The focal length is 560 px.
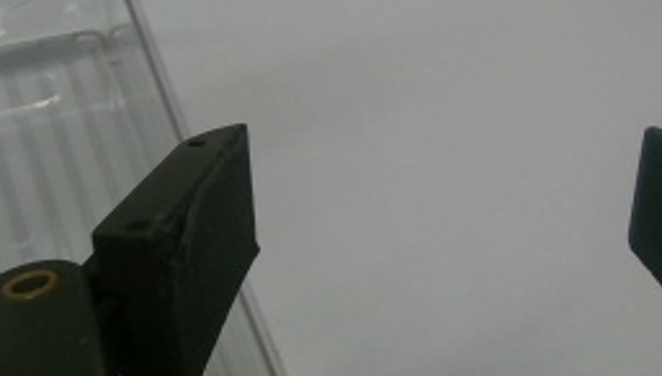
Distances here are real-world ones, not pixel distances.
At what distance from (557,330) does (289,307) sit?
0.114m

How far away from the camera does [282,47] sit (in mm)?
246

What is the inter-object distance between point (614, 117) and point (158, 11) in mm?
227

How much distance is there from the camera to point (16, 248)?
0.648ft

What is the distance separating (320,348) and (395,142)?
0.091 metres

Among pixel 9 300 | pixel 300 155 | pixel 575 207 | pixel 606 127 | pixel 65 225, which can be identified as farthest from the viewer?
pixel 606 127

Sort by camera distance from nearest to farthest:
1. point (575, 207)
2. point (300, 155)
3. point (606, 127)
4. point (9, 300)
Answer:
point (9, 300) → point (300, 155) → point (575, 207) → point (606, 127)

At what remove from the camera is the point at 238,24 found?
0.245m

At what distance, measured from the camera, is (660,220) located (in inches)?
3.60

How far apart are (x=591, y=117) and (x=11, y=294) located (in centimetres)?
27.1

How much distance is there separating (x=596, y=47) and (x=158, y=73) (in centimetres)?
22.5

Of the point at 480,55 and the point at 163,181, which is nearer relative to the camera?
the point at 163,181

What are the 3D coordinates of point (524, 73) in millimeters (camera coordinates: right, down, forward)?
(98, -58, 273)

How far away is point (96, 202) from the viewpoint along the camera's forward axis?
0.207 meters

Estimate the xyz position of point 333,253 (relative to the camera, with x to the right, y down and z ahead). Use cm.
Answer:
(0.2, 2.5, 22.1)

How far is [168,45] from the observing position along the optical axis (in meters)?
0.235

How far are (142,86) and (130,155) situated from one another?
0.030m

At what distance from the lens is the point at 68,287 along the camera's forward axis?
7.1cm

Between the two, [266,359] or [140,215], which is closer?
[140,215]

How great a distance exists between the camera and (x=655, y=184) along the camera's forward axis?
3.65 inches

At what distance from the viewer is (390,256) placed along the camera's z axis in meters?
0.226

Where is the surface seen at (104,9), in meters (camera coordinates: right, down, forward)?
(-0.091, -0.073, 0.232)

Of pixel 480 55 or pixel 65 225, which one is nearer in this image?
pixel 65 225
